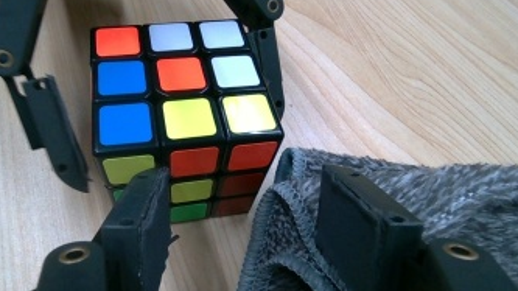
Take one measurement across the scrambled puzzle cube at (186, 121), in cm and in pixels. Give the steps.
Real size ≈ 4.7 cm
Opposite edges: (94, 127), (277, 117)
Size in the image = √((277 − 94)² + (127 − 117)²) = 183 px
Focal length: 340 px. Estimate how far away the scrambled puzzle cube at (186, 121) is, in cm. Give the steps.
Depth = focal length × real size ÷ size in the image = 340 × 4.7 ÷ 183 = 8.7 cm
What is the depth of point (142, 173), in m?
0.085
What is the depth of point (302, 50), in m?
0.207
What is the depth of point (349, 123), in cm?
18.1
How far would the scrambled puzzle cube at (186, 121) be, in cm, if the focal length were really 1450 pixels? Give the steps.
Depth = focal length × real size ÷ size in the image = 1450 × 4.7 ÷ 183 = 37.2 cm
